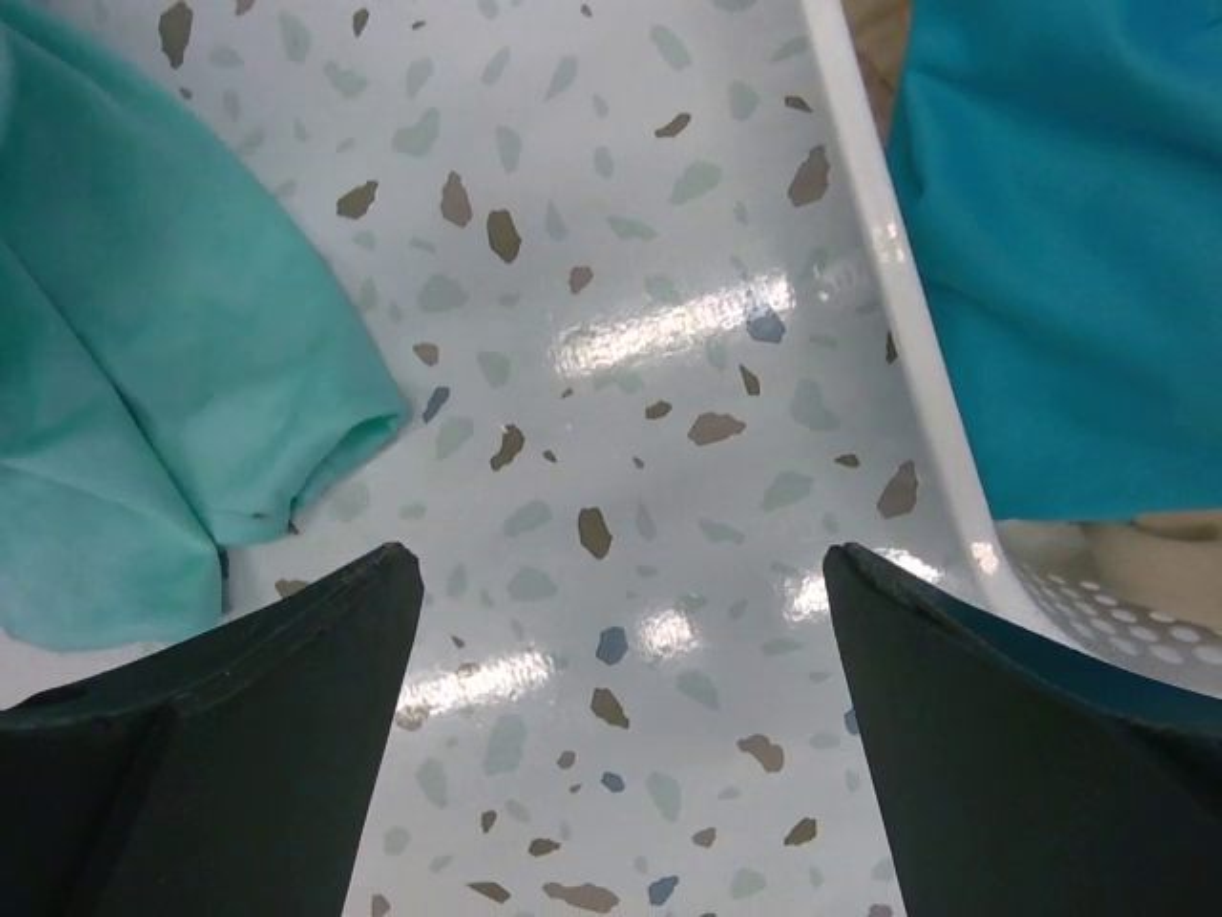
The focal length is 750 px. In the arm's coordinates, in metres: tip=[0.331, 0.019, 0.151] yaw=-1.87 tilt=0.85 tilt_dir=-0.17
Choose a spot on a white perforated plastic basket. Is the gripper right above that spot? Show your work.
White perforated plastic basket: at (1037, 562)
Going straight down, the gripper lands at: (676, 502)
Offset right in the image ≈ 0.122 m
Offset up in the image ≈ -0.017 m
Image right, in the arm's axes = (cos(yaw), sin(yaw)) = (cos(-1.87), sin(-1.87)) = (-0.295, -0.956)
Image up, in the arm's axes = (-sin(yaw), cos(yaw)) = (0.956, -0.295)
Move = offset right × image right + offset up × image up = 0.122 × (-0.295, -0.956) + (-0.017) × (0.956, -0.295) = (-0.052, -0.112) m
New position = tip + move = (0.331, 0.019) + (-0.052, -0.112) = (0.279, -0.093) m
Distance to move = √((-0.052)² + (-0.112)²) = 0.123 m
Lined up (within 0.02 m)? 0.123 ≥ 0.02, so no
